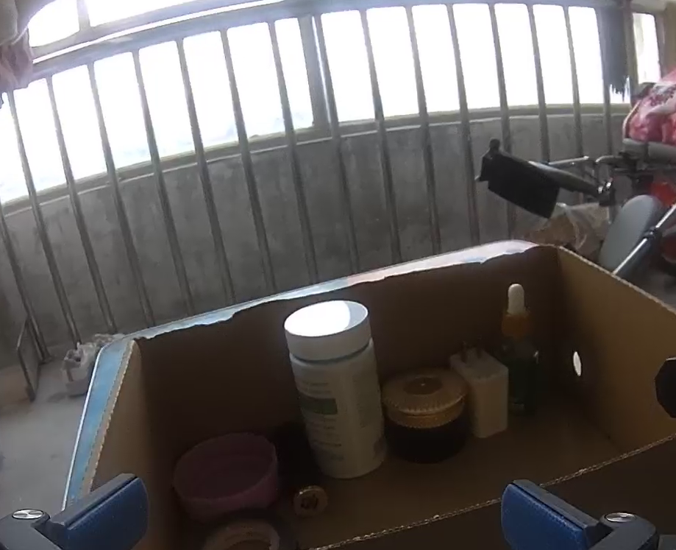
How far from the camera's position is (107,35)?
1601 millimetres

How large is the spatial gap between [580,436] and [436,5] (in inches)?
66.75

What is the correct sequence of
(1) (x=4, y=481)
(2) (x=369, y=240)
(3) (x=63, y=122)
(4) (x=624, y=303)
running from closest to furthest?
1. (4) (x=624, y=303)
2. (1) (x=4, y=481)
3. (3) (x=63, y=122)
4. (2) (x=369, y=240)

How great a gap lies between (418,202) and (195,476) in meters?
1.679

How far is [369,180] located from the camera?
1872 millimetres

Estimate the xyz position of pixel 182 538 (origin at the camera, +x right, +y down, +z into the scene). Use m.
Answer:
(-0.100, 0.166, 0.313)

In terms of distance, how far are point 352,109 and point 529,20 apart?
2.421 feet

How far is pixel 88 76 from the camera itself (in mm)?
1575

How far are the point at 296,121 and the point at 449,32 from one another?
61.2 cm

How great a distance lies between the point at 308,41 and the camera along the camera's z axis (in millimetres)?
1686

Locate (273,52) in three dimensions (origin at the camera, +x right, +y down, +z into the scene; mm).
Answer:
(-204, -724, 1676)

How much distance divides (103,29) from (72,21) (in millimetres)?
187

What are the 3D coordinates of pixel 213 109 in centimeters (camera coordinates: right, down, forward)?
(-39.8, -54.5, 170.7)

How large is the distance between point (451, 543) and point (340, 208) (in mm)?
1746

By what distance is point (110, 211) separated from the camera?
5.734 ft

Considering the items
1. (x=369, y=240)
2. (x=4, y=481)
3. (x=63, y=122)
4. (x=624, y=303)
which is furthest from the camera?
(x=369, y=240)

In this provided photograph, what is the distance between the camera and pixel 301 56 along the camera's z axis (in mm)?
1704

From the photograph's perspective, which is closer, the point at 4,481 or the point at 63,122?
the point at 4,481

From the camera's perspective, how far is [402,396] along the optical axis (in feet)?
1.147

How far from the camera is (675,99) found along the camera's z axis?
3.733 ft

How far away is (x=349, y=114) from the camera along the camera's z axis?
179.1cm

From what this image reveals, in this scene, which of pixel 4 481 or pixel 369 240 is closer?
pixel 4 481
